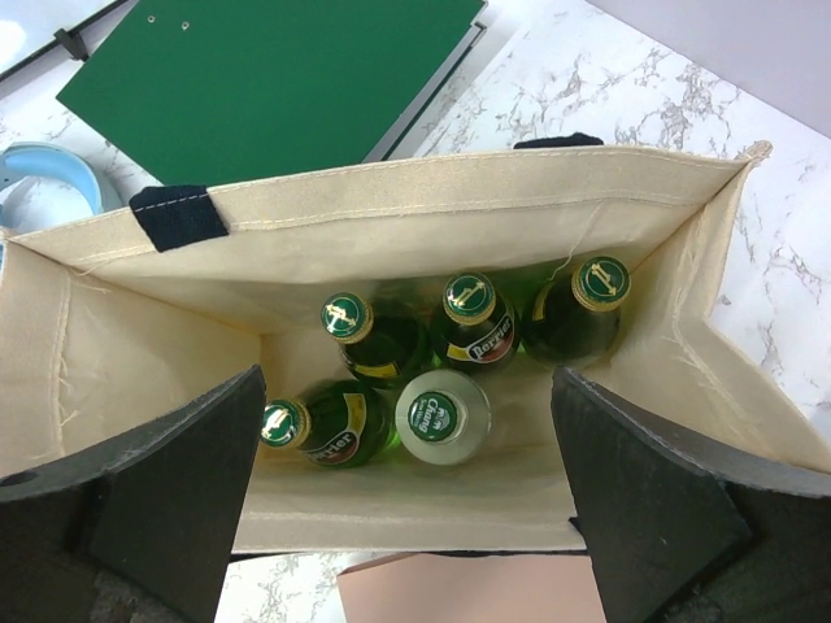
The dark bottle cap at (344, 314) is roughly 3 centimeters across.
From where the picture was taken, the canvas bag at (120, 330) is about 28 centimeters away.
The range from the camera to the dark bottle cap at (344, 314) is 28 centimeters.
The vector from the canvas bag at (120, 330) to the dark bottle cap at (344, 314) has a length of 13 centimeters.
